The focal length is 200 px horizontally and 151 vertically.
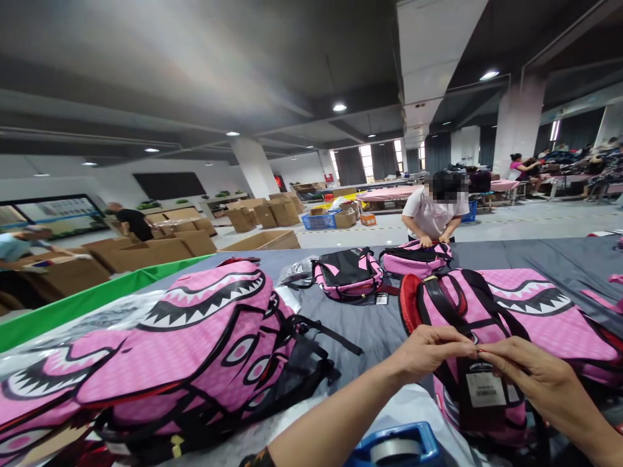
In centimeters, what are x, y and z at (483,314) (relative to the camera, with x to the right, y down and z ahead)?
(28.4, 18.3, 28.3)

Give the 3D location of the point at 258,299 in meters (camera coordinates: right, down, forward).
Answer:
(-0.159, 0.277, 0.695)

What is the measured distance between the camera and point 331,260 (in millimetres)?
1292

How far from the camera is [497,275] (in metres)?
0.702

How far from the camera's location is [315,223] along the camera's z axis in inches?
196.17

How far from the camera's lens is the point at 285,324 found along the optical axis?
2.607ft

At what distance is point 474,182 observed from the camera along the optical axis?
3.763 meters

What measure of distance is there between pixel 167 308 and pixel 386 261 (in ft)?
3.136

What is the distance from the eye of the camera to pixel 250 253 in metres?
2.138

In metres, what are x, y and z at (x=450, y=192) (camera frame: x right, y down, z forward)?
(0.753, -0.300, 0.978)

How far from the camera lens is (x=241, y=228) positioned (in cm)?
704.5

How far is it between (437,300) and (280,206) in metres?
5.453

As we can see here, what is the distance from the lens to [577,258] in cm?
84.1

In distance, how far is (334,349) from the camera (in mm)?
757
